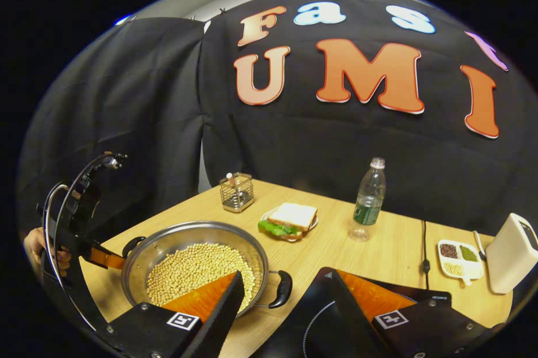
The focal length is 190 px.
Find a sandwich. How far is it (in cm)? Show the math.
Position in the image: (288, 221)
Opposite edges: (267, 217), (311, 225)
Size in pixels = sqrt((311 - 267)^2 + (225 - 217)^2) = 45 px
Real size: about 10.5 cm
Depth = focal length * real size / size in pixels = 190 * 10.5 / 45 = 44.3 cm
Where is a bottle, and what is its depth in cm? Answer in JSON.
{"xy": [371, 195], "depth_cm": 36.8}
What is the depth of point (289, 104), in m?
0.61
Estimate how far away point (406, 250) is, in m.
0.37
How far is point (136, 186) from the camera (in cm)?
67.5
